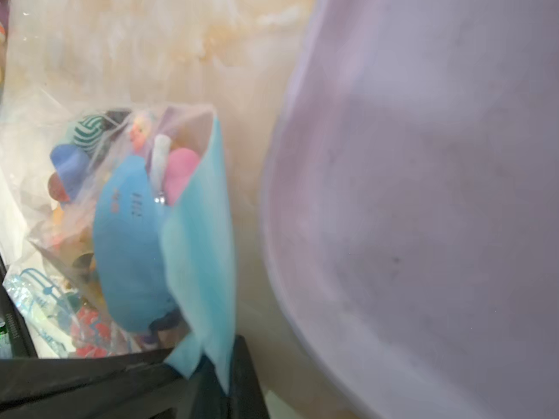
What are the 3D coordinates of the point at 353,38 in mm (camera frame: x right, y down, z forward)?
(16, -35, 65)

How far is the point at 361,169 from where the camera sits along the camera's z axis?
0.069 meters

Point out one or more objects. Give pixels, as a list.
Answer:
- bag [199,228]

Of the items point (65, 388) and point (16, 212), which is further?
point (16, 212)

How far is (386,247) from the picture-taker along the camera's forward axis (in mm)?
70

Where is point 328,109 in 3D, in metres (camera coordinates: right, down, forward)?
(0.011, -0.022, 0.071)

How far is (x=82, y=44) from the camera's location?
0.460 ft

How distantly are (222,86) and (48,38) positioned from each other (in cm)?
17.1

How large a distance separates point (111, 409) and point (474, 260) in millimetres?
95

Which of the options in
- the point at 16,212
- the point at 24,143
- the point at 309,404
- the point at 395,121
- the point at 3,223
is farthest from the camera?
the point at 3,223

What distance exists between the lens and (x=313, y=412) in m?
0.087

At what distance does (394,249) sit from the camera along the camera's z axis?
0.069 metres

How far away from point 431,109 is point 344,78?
0.018 metres

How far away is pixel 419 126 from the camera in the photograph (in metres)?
0.062

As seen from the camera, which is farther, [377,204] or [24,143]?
[24,143]

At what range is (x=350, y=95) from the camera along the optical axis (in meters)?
0.068

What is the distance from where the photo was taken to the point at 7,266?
293 mm

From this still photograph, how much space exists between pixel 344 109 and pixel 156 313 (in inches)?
2.98
